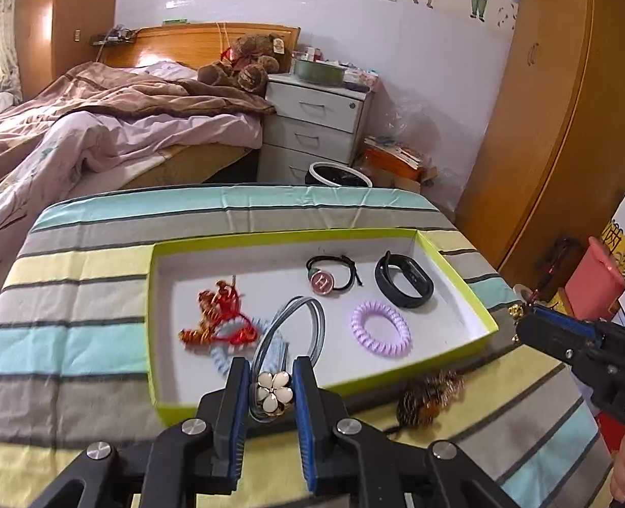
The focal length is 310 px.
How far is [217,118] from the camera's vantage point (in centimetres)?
94.6

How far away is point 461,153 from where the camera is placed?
1.498 meters

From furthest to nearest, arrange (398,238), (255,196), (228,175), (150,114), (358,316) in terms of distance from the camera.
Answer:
(228,175) → (150,114) → (255,196) → (398,238) → (358,316)

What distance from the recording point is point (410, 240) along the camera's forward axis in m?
0.351

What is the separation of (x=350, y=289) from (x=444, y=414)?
0.462ft

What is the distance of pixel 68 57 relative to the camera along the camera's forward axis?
1.308 m

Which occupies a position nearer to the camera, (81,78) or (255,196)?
(255,196)

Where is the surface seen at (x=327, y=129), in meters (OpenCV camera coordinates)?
(0.069, -0.501, 1.194)

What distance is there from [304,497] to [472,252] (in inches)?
14.98

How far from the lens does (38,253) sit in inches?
9.38

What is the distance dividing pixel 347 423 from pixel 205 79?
1.427 m

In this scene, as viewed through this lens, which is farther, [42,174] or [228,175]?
[228,175]

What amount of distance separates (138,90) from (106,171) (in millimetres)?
628

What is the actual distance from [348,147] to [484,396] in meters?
1.138

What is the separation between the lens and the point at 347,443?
0.071 m

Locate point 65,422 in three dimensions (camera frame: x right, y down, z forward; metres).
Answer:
(-0.153, 0.104, 0.129)

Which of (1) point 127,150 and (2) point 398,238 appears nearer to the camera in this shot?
(2) point 398,238

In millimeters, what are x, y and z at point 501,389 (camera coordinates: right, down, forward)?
(181, 117, 233)

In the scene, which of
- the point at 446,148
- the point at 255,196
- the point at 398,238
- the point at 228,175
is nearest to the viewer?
the point at 398,238

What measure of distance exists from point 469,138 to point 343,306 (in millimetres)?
1579

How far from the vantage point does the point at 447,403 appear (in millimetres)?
209

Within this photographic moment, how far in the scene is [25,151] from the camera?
54.3cm

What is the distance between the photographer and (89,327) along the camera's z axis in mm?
192
